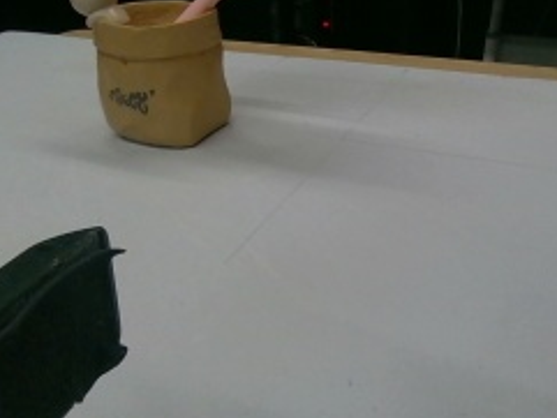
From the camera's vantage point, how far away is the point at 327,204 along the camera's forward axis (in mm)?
257

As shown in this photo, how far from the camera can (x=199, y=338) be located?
189 millimetres

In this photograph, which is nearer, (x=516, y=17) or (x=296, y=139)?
(x=296, y=139)

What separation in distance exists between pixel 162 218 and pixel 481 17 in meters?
1.600

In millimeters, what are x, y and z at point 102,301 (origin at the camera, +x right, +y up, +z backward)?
(-28, -15, -84)

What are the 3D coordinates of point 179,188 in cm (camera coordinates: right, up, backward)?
(-5.5, 1.1, -28.7)

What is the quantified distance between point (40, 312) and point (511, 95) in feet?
1.192

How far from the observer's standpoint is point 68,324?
7.5 cm

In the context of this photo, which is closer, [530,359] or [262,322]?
[530,359]

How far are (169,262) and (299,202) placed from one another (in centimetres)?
7.3

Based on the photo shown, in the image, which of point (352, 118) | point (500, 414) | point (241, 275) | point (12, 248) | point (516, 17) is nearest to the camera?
point (500, 414)

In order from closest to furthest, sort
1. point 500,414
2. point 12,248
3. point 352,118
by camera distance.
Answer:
point 500,414 → point 12,248 → point 352,118

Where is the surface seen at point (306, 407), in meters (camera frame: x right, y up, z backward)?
(0.009, -0.064, -0.159)

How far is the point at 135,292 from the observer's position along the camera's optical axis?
0.215m

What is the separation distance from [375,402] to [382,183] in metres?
0.138

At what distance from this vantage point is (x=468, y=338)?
0.573 ft

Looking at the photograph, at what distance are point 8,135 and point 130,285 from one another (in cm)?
21.7

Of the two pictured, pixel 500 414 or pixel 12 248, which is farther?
pixel 12 248

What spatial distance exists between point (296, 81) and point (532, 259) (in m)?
0.264

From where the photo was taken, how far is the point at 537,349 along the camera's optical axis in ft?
0.547

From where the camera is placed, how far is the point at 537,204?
240 mm

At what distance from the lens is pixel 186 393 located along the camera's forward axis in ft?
0.552

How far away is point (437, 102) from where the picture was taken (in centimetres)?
35.6
